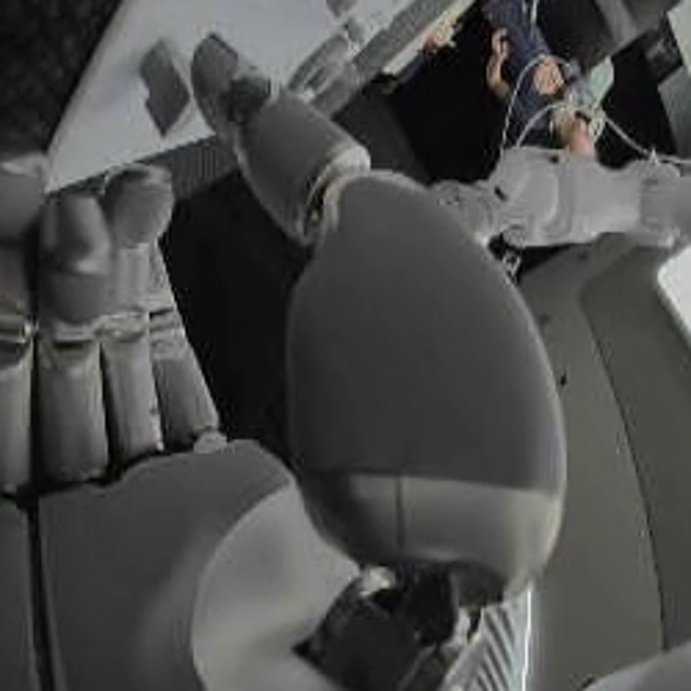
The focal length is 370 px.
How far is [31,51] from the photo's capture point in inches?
2.43

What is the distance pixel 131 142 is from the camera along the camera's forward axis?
15.1cm

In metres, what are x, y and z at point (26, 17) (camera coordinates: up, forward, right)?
(0.063, 0.052, -0.076)

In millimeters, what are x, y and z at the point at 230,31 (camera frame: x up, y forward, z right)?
(109, 132, -45)

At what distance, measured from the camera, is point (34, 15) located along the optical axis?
5.4 cm

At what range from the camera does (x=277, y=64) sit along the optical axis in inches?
8.56

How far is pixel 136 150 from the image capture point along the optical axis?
0.164 meters

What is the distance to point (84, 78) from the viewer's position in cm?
8.9

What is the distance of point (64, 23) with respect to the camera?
0.065 m

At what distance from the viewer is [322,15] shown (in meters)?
0.159

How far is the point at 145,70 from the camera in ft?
0.337
